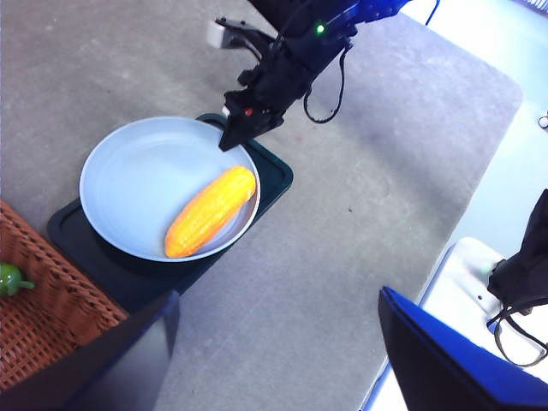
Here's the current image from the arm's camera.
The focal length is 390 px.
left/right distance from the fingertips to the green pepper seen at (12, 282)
I'd say 0.243 m to the left.
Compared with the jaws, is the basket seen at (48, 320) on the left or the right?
Left!
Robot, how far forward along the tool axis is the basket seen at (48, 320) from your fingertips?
Around 0.205 m to go.
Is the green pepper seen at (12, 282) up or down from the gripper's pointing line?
You'd move down.
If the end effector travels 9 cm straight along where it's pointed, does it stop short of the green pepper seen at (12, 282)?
yes
